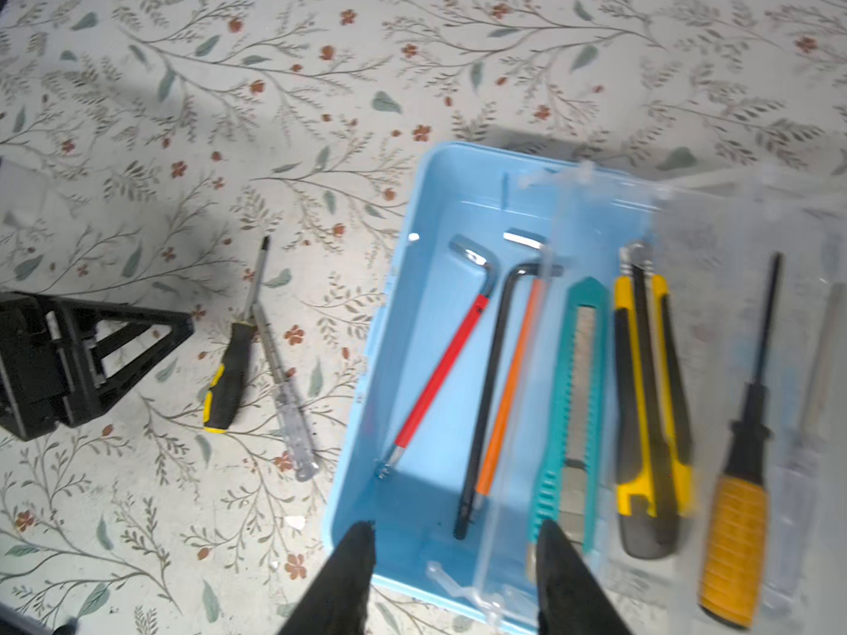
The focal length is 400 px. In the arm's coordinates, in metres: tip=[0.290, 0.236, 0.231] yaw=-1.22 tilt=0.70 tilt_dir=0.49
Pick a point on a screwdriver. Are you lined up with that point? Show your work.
Screwdriver: pixel (226, 389)
Going straight down, the gripper lands at: (485, 453)
Error right in the image ≈ -0.201 m
Error up in the image ≈ 0.047 m
Image right, in the arm's axes = (cos(yaw), sin(yaw)) = (cos(-1.22), sin(-1.22)) = (0.344, -0.939)
Image up, in the arm's axes = (-sin(yaw), cos(yaw)) = (0.939, 0.344)
Move = error right × image right + error up × image up = -0.201 × (0.344, -0.939) + 0.047 × (0.939, 0.344) = (-0.025, 0.205) m
New position = tip + move = (0.290, 0.236) + (-0.025, 0.205) = (0.265, 0.441) m
Length of the move = √((-0.025)² + 0.205²) = 0.207 m
Lined up (within 0.02 m)? 0.207 ≥ 0.02, so no
